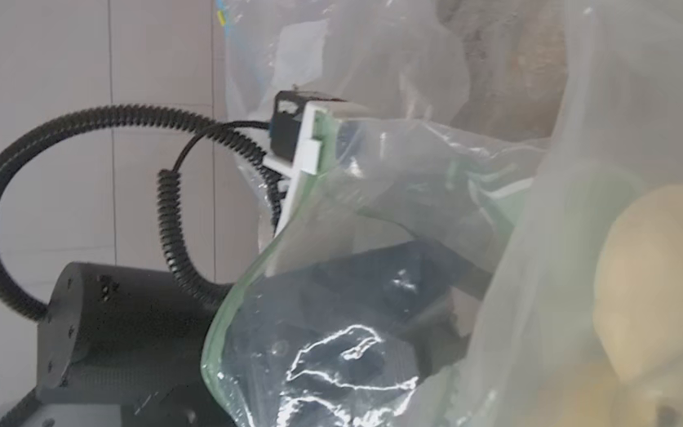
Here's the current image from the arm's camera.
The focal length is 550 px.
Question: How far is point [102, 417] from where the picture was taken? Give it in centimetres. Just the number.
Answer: 35.4

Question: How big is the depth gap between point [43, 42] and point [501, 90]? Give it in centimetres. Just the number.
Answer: 41.9

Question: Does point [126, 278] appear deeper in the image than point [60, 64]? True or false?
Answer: false

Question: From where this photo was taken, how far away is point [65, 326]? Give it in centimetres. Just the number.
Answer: 29.6

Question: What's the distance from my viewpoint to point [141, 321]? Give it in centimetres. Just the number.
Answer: 30.1

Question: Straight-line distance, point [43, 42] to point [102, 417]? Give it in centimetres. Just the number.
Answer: 52.9

